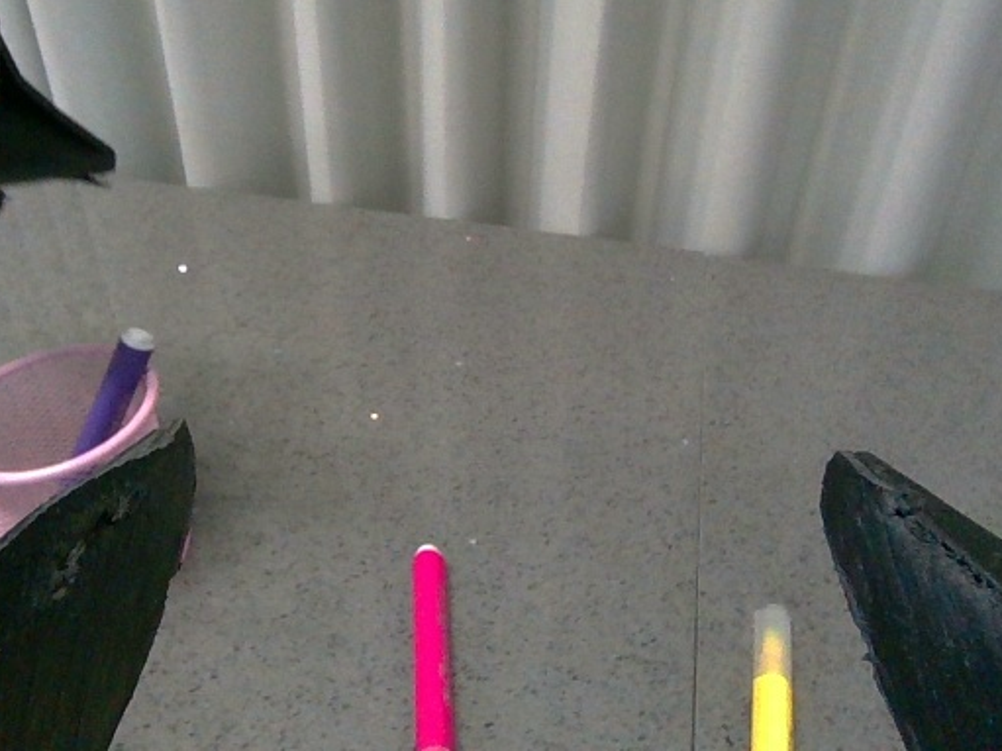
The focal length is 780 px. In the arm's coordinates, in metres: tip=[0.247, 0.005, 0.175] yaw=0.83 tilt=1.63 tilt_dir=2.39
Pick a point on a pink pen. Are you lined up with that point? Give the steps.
Pink pen: at (432, 653)
Going straight down, the gripper lands: below the image
Gap right in the image ≈ -0.021 m
Gap up in the image ≈ 0.147 m
Image right, in the arm's axes = (cos(yaw), sin(yaw)) = (cos(0.83), sin(0.83)) = (0.675, 0.738)
Image up, in the arm's axes = (-sin(yaw), cos(yaw)) = (-0.738, 0.675)
Move = gap right × image right + gap up × image up = -0.021 × (0.675, 0.738) + 0.147 × (-0.738, 0.675) = (-0.123, 0.084) m
New position = tip + move = (0.247, 0.005) + (-0.123, 0.084) = (0.124, 0.089) m
Distance to move = √((-0.123)² + 0.084²) = 0.149 m
Lined up (within 0.02 m)? 0.149 ≥ 0.02, so no
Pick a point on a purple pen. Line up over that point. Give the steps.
Purple pen: at (136, 348)
Going straight down, the gripper lands: below the image
Gap right in the image ≈ -0.149 m
Gap up in the image ≈ 0.218 m
Image right, in the arm's axes = (cos(yaw), sin(yaw)) = (cos(0.83), sin(0.83)) = (0.675, 0.738)
Image up, in the arm's axes = (-sin(yaw), cos(yaw)) = (-0.738, 0.675)
Move = gap right × image right + gap up × image up = -0.149 × (0.675, 0.738) + 0.218 × (-0.738, 0.675) = (-0.261, 0.037) m
New position = tip + move = (0.247, 0.005) + (-0.261, 0.037) = (-0.014, 0.042) m
Distance to move = √((-0.261)² + 0.037²) = 0.264 m
Lined up already (within 0.02 m)? 0.264 ≥ 0.02, so no
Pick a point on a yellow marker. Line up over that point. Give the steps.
Yellow marker: at (771, 677)
Going straight down, the gripper lands: below the image
Gap right in the image ≈ 0.121 m
Gap up in the image ≈ 0.136 m
Image right, in the arm's axes = (cos(yaw), sin(yaw)) = (cos(0.83), sin(0.83)) = (0.675, 0.738)
Image up, in the arm's axes = (-sin(yaw), cos(yaw)) = (-0.738, 0.675)
Move = gap right × image right + gap up × image up = 0.121 × (0.675, 0.738) + 0.136 × (-0.738, 0.675) = (-0.019, 0.181) m
New position = tip + move = (0.247, 0.005) + (-0.019, 0.181) = (0.228, 0.186) m
Distance to move = √((-0.019)² + 0.181²) = 0.182 m
Lined up already (within 0.02 m)? 0.182 ≥ 0.02, so no
